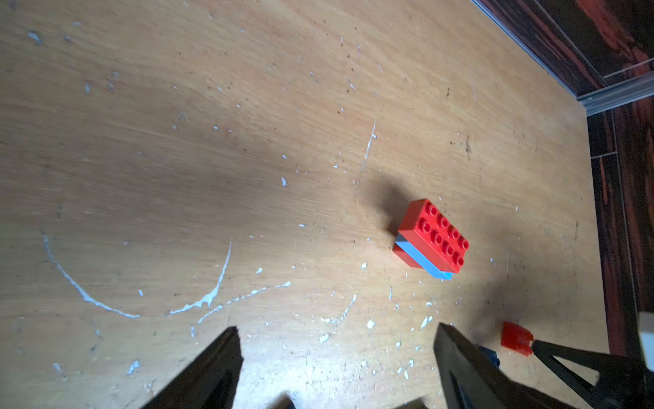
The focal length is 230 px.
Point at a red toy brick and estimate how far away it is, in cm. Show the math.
Pixel: (427, 230)
Edge pixels: (407, 210), (463, 262)
Span in the image = sqrt((463 - 407)**2 + (262 - 210)**2) = 76 px
Actual span ~ 6.9 cm
Distance = focal length * actual span / span in the image = 230 * 6.9 / 76 = 20.9 cm
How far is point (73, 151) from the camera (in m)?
0.140
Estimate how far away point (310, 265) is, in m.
0.204
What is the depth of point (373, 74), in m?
0.262
